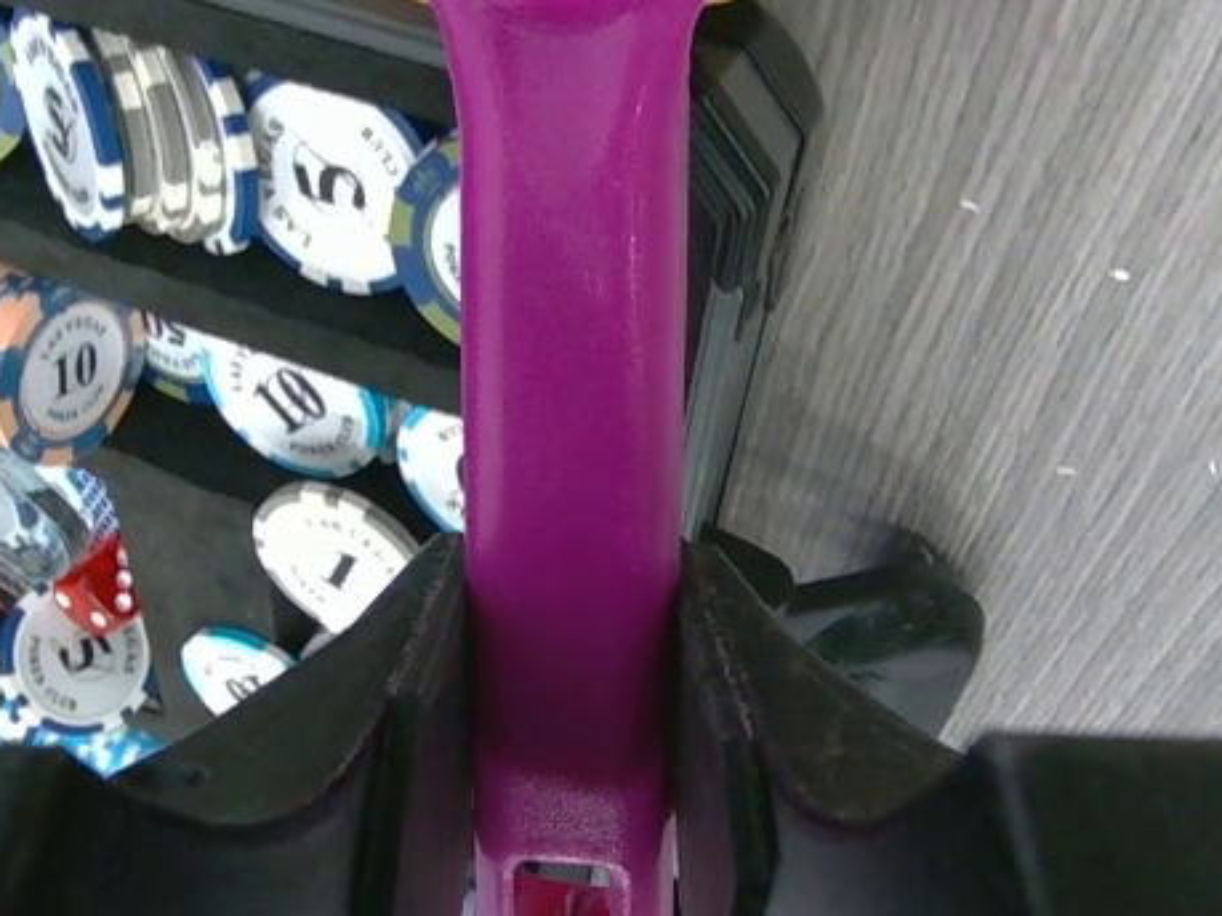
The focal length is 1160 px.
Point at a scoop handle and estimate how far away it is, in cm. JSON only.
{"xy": [568, 70], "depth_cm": 10.2}
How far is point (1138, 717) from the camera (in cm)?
24.8
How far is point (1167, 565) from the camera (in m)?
0.222
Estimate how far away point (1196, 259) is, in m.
0.185
